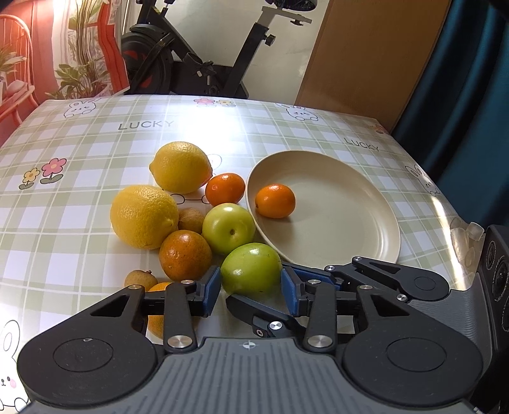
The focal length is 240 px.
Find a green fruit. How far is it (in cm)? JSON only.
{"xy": [251, 269], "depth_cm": 15.5}
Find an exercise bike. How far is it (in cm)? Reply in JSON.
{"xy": [149, 43], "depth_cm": 85.4}
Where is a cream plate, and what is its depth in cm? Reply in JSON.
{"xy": [340, 219], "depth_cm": 27.9}
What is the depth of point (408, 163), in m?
0.453
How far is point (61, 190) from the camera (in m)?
0.224
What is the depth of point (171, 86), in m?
1.061
